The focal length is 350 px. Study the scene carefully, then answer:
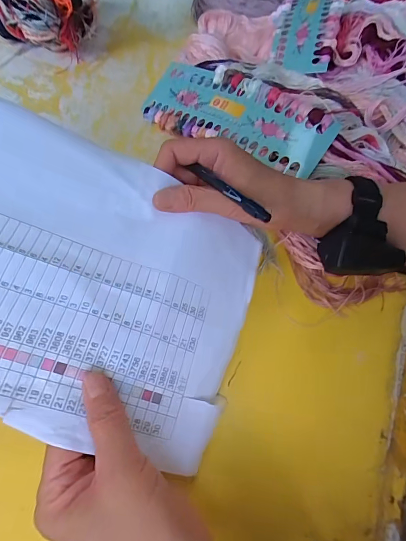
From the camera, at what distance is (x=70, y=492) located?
0.613 feet

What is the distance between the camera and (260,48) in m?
0.54

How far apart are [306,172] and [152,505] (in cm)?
33.3

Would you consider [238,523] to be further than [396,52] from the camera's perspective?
No

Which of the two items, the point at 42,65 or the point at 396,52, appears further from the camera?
the point at 42,65

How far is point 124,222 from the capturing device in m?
0.27

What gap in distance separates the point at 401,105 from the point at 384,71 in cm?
6.0

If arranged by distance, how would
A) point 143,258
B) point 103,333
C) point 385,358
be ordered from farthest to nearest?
1. point 385,358
2. point 143,258
3. point 103,333

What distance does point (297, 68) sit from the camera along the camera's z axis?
0.48 metres

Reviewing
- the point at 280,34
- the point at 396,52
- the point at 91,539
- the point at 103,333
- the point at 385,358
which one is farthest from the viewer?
the point at 280,34

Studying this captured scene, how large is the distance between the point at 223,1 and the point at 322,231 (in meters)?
0.47

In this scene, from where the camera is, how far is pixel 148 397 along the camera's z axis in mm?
233

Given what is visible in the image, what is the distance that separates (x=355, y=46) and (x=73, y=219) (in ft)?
1.55

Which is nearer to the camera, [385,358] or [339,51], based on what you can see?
[385,358]

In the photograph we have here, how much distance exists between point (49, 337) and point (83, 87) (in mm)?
420

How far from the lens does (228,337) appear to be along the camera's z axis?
0.28 metres

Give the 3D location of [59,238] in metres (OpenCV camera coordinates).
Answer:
(-0.102, -0.023, 0.249)

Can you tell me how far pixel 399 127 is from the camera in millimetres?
451

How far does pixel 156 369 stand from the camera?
0.782ft

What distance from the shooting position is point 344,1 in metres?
0.51

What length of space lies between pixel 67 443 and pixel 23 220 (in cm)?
14.9

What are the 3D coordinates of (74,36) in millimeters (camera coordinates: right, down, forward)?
(-189, -344, 517)

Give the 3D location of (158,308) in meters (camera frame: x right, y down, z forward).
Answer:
(-0.031, 0.027, 0.250)
